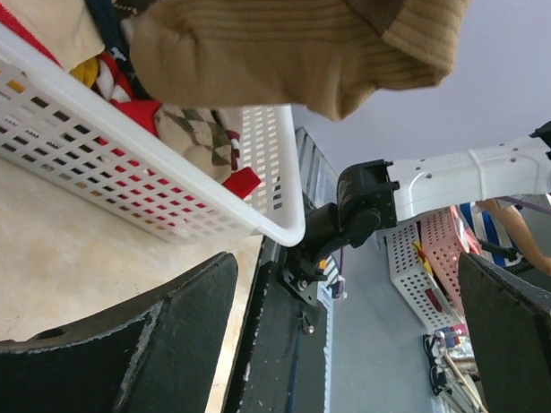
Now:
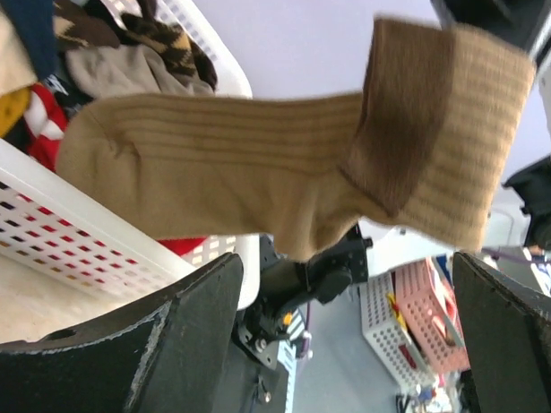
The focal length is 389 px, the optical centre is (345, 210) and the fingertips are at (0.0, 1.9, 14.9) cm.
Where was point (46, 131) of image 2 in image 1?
[115, 95]
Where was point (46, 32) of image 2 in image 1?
[107, 3]
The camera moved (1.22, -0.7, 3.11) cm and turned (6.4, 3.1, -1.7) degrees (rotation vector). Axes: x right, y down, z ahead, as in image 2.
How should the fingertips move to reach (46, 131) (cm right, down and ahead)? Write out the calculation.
Match in image 1: (115, 95)
Lens distortion: small
With the camera's turn undone = (115, 95) rotated by (-6.4, -3.1, 1.7) degrees = (96, 131)
Shift in x = 96 − 46 = 50 px
Pixels from centre = 96 − 345 = -249 px
Depth = (focal length × move right − pixels from centre × move ahead) ÷ shift = (389 × 1.22 − (-249) × 3.11) ÷ 50 = (474.58 − (-774.39)) ÷ 50 = 1248.97 ÷ 50 = 25.0 cm
Right of the camera ≈ -19.5 cm
Down from the camera ≈ -5.2 cm
From the fingertips = (right, down, depth) − fingertips = (-19.5, -5.2, 25.0) − (0.0, 1.9, 14.9) = (-19.5, -7.1, 10.1) cm
If I closed now, would that point be between the fingertips? no
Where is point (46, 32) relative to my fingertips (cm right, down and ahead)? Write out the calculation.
Match in image 1: (107, 3)
Lens distortion: small
With the camera's turn undone = (107, 3) rotated by (-6.4, -3.1, 1.7) degrees = (96, 43)
Shift in x = 96 − 46 = 50 px
Pixels from centre = 96 − 345 = -249 px
Depth = (focal length × move right − pixels from centre × move ahead) ÷ shift = (389 × 1.22 − (-249) × 3.11) ÷ 50 = (474.58 − (-774.39)) ÷ 50 = 1248.97 ÷ 50 = 25.0 cm
Right of the camera ≈ -19.5 cm
Down from the camera ≈ -11.6 cm
From the fingertips = (right, down, depth) − fingertips = (-19.5, -11.6, 25.0) − (0.0, 1.9, 14.9) = (-19.5, -13.5, 10.1) cm
If I closed now, would that point be between the fingertips? no
